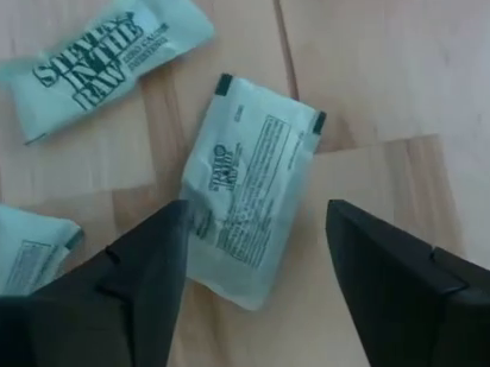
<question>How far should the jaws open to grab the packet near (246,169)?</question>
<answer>The span of the packet near (246,169) from edge to edge is 3.3 cm.</answer>
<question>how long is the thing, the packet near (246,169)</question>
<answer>The maximum extent of the packet near (246,169) is roughly 5.9 cm.</answer>
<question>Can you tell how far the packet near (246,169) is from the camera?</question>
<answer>Measured from the camera, the packet near (246,169) is 10.9 cm away.</answer>
